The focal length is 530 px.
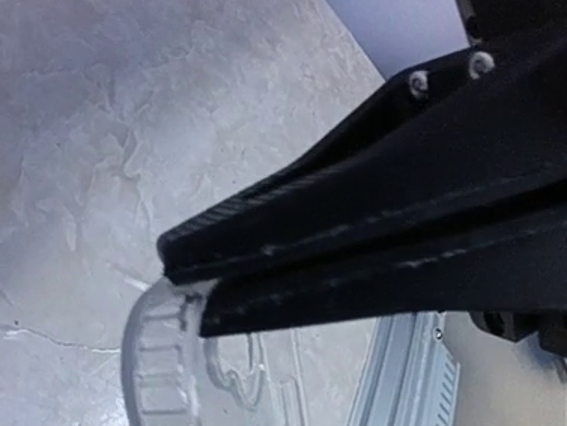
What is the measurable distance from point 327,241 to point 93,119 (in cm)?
22.4

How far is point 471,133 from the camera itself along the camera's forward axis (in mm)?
68

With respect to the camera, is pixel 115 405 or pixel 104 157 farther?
pixel 104 157

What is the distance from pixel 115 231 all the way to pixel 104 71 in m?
0.095

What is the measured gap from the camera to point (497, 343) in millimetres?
571

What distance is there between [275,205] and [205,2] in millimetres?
355

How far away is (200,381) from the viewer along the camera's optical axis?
0.236 ft

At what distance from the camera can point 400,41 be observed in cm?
64.0

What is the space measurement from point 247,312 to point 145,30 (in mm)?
288

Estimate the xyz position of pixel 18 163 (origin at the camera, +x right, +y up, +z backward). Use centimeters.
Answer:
(-11.9, 2.3, -21.9)

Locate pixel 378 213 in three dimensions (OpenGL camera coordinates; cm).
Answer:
(1.3, 0.0, -7.0)

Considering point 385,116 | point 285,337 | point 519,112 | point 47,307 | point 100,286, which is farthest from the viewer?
point 285,337

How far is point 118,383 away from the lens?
0.217 meters

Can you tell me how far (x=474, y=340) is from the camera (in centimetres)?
51.8

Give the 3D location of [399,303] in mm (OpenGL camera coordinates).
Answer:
(16, -12, -72)

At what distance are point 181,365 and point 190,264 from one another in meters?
0.014

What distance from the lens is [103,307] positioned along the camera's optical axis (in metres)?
0.226

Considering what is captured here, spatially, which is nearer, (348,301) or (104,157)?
(348,301)

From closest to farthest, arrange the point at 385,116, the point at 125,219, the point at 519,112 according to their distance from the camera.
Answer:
the point at 519,112
the point at 385,116
the point at 125,219

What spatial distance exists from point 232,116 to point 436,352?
10.58 inches

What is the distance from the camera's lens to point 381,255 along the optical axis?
2.81 inches

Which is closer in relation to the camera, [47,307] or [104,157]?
[47,307]

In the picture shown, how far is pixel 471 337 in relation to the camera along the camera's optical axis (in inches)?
20.40
